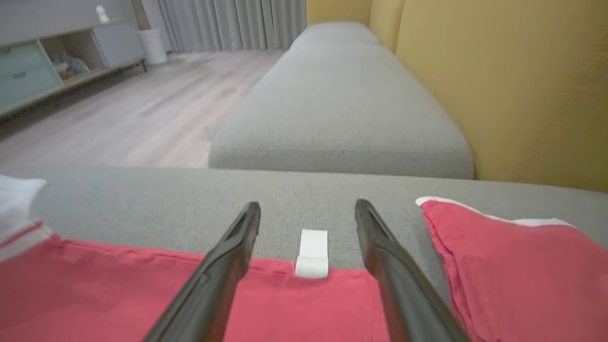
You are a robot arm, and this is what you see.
<question>Roughly how far is the spot at pixel (137, 254) from the white bin at pixel (155, 45) in the actual scene (metres)? Number only.</question>
<answer>3.31</answer>
<question>What depth would a depth sensor at the camera report for the spot at pixel (233, 80) (metres)? Number only.</question>
<answer>2.07</answer>
<question>Would you say the low cabinet at pixel (47, 61) lies more than 2.7 m from where the camera is? (yes/no)</question>
<answer>No.</answer>
<question>I need to know which of the spot at pixel (187, 64) and the spot at pixel (49, 100) is farther from the camera.</question>
<answer>spot at pixel (187, 64)</answer>
<question>What's the distance from my viewpoint to the white bin at pixel (155, 45) (metres)? Number only.</question>
<answer>2.59</answer>
<question>The spot at pixel (264, 146) vs the spot at pixel (416, 187), which is nearer the lens?</question>
<answer>spot at pixel (416, 187)</answer>
<question>Is it the case that the spot at pixel (65, 23) lies farther from the camera than the spot at pixel (137, 254)? (yes/no)</question>
<answer>Yes.</answer>
